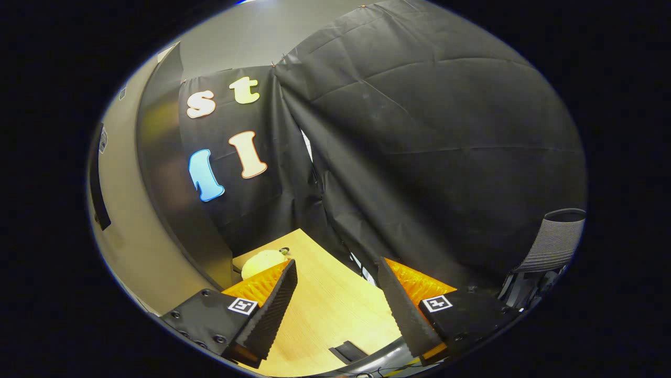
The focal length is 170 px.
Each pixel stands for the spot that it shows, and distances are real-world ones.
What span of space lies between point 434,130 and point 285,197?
93.2 cm

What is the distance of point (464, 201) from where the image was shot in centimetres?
45.5

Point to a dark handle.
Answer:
(97, 179)

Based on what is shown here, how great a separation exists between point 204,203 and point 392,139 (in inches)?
37.13

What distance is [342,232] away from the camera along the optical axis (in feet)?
3.07

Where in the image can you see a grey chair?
[550, 242]

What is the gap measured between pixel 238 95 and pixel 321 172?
2.775ft

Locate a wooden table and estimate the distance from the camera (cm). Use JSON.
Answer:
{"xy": [336, 315], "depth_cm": 32.1}

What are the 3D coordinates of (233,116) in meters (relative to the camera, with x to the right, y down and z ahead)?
(-0.628, -0.528, 0.784)

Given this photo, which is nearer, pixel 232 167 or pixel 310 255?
pixel 310 255

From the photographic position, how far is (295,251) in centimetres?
64.9

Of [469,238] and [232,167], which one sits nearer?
[469,238]

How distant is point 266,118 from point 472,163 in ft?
3.81

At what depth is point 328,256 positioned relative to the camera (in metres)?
0.57

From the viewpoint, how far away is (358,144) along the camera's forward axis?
27.57 inches

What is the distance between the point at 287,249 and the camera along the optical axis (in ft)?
2.16

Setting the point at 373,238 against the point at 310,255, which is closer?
the point at 310,255

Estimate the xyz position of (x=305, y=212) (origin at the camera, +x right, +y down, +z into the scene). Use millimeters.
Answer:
(-195, 146, 1065)

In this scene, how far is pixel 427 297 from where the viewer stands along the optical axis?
70 millimetres

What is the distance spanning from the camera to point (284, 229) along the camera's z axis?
1044 mm

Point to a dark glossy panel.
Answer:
(168, 189)
